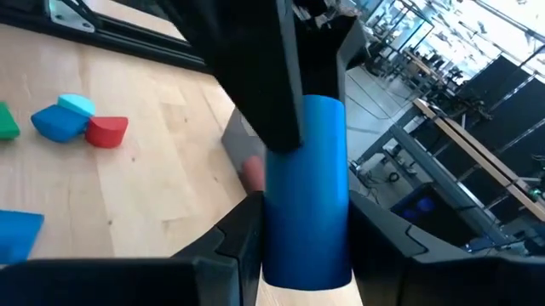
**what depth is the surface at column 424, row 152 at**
95.7 inches, roughly.

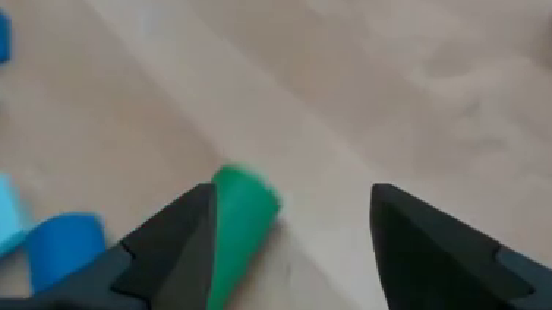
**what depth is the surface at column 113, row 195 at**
8.4 inches, roughly.

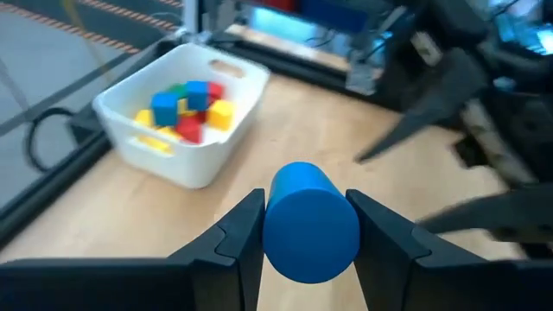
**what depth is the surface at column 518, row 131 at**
6.2 inches, roughly.

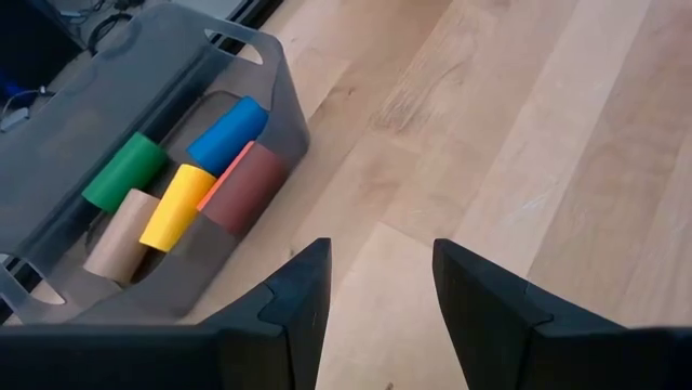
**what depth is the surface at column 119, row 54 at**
9.8 inches, roughly.

